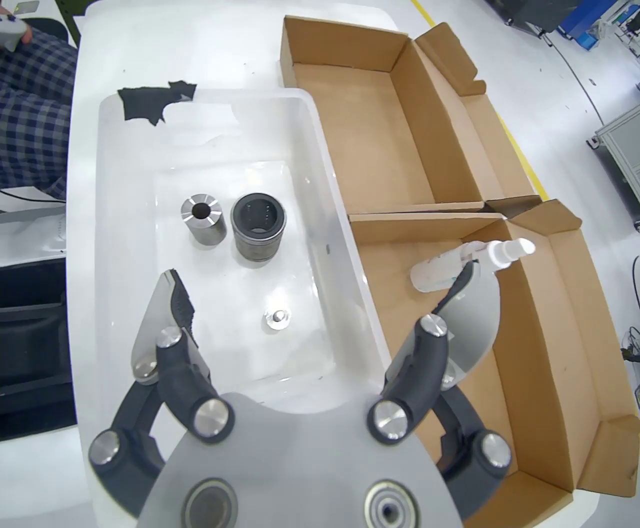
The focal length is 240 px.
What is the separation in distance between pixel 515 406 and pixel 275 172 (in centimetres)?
42.9

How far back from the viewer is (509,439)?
0.273 m

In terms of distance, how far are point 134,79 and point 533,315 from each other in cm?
60.7

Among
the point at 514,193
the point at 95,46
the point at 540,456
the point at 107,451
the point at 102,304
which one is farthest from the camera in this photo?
the point at 514,193

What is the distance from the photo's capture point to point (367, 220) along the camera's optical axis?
0.248 meters

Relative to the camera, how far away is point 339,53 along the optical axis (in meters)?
0.383

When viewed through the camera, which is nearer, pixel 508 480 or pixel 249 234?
pixel 249 234

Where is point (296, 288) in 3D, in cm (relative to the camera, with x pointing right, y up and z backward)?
(-2.0, -4.1, -28.1)

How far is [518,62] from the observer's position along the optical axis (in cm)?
194.4

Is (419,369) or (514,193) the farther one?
(514,193)

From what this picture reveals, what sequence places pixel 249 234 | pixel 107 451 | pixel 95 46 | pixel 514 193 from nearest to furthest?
pixel 107 451, pixel 249 234, pixel 95 46, pixel 514 193

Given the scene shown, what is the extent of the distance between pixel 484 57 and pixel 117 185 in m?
2.713

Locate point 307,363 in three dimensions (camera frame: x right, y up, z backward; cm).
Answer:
(-0.7, -12.0, -25.9)

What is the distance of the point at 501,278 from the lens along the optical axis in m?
0.294

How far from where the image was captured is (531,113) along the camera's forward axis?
1692mm

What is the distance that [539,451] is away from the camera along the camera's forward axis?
24.3 centimetres

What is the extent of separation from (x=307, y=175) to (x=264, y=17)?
15.01 inches

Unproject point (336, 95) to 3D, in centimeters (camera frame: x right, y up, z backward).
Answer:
(3.9, 25.9, -38.3)

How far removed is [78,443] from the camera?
13.97 inches

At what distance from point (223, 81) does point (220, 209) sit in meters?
0.247

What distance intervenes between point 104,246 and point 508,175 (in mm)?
610

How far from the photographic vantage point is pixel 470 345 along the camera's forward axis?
8.1 centimetres

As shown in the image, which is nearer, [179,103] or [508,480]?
[179,103]
